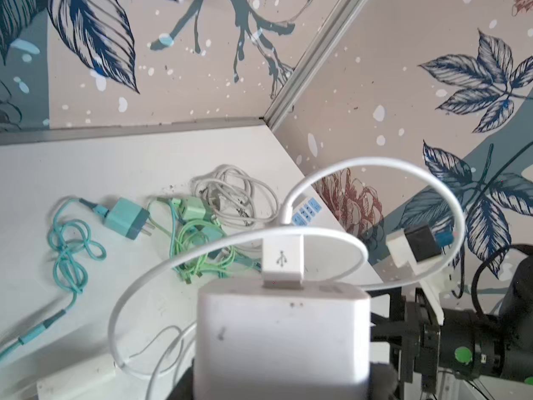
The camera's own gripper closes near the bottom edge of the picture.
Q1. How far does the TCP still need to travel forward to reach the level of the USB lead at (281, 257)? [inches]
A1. 0.5

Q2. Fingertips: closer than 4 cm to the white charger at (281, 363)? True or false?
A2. true

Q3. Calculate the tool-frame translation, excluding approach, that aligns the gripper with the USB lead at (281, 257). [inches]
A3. right 0.1 / up 1.4

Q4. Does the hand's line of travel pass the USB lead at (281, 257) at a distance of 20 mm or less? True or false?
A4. false

